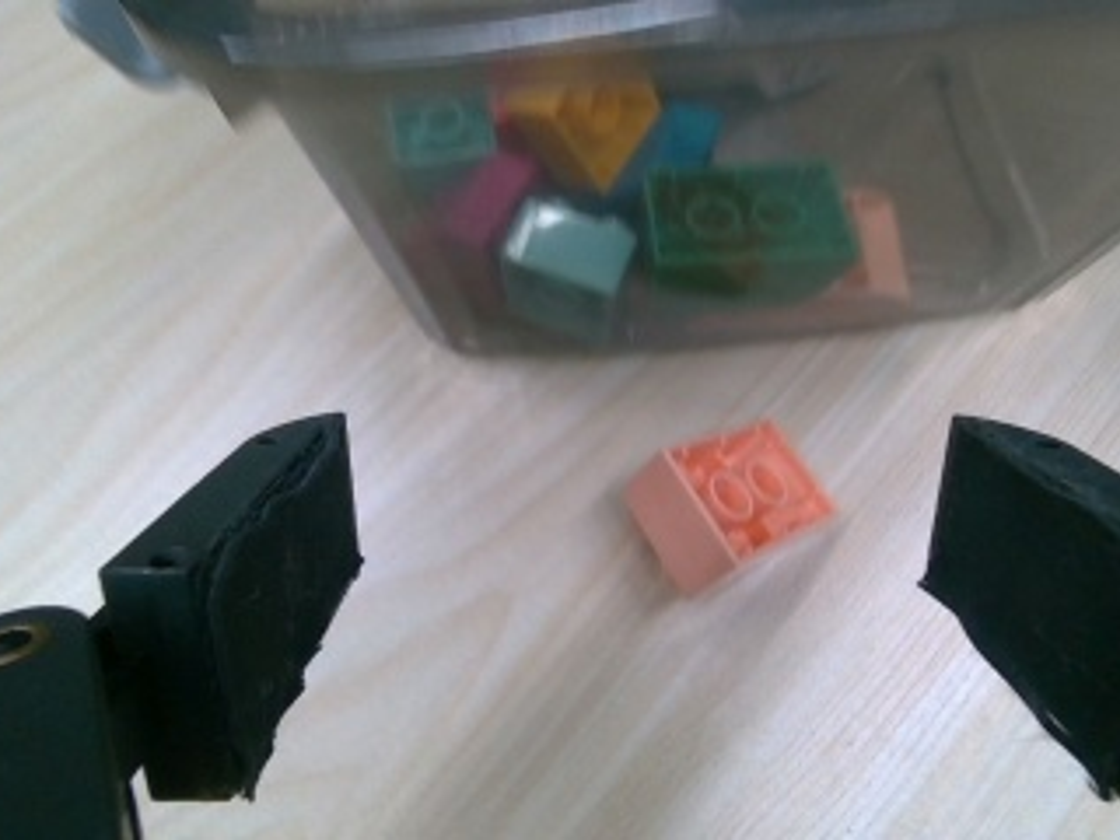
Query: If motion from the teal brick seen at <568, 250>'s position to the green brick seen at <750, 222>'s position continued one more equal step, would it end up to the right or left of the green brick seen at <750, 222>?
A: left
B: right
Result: B
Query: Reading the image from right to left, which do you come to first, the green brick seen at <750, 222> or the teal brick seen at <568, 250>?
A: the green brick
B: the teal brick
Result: A
